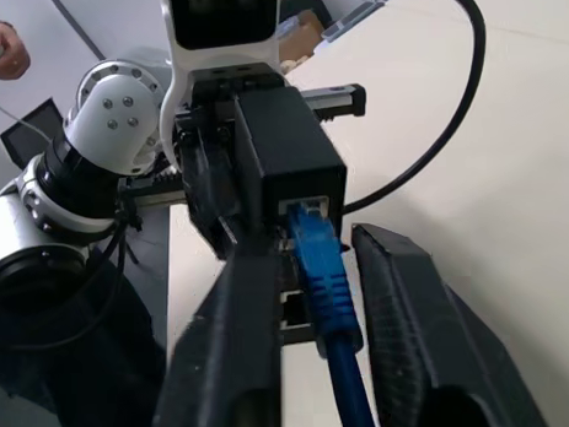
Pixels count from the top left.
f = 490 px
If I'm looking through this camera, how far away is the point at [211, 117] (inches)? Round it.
Its depth is about 7 in.

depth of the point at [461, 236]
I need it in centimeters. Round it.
It's roughly 29 cm from the lens.

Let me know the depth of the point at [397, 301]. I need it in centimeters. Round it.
I'd estimate 7 cm.

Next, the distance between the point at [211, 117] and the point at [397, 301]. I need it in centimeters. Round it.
~12 cm

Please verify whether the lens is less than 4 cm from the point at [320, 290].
Nope

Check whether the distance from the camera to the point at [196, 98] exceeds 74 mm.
Yep

